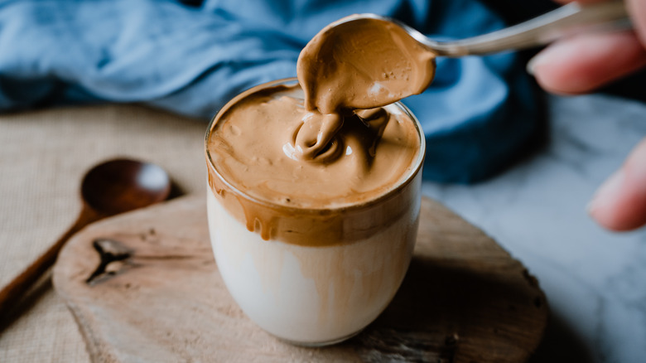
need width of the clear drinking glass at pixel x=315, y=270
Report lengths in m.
Close to 0.076 meters.

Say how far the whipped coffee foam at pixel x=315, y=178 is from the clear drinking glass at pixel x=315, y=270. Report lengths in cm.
roughly 3.5 centimeters

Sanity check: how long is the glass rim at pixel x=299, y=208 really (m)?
Around 0.081 meters, longest side.

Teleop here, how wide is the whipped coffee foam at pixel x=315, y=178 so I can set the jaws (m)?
Somewhere near 0.076 meters.

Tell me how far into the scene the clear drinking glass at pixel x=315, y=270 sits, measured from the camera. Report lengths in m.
That's 0.317 meters.

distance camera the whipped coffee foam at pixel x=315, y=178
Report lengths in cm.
Around 31.6 centimeters.

